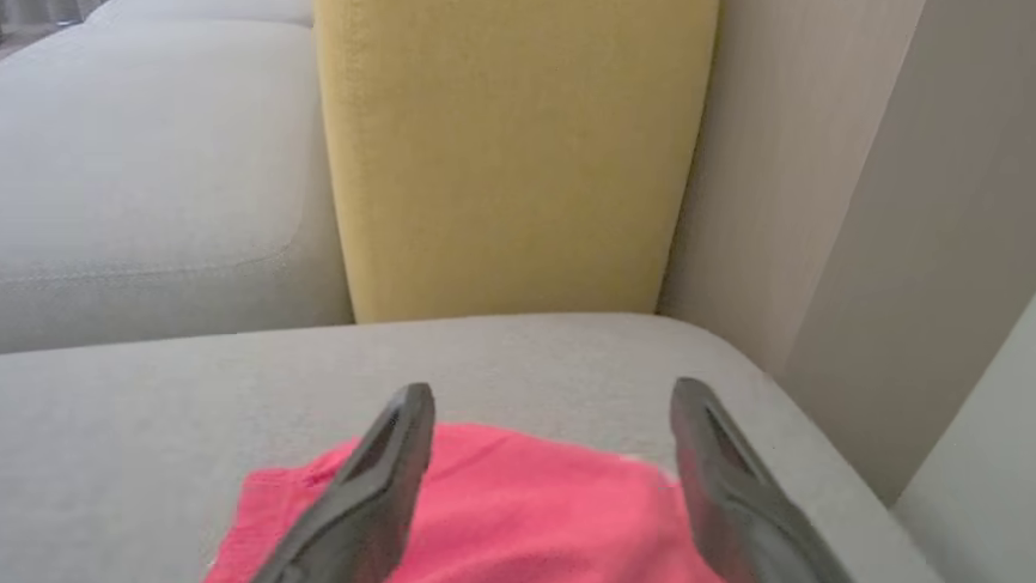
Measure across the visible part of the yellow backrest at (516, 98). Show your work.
Physical size ≈ 29.8 cm
Edge pixels: (324, 98), (702, 98)
Size in the image = 702 - 324 = 378 px
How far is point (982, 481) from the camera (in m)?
0.549
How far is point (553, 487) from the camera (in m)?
0.196
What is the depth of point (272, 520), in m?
0.185
